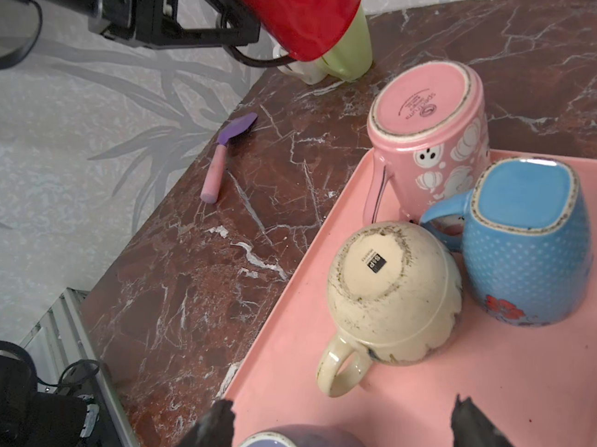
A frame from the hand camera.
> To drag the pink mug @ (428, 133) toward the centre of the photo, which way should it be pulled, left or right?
left
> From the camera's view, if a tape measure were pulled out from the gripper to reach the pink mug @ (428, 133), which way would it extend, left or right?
right
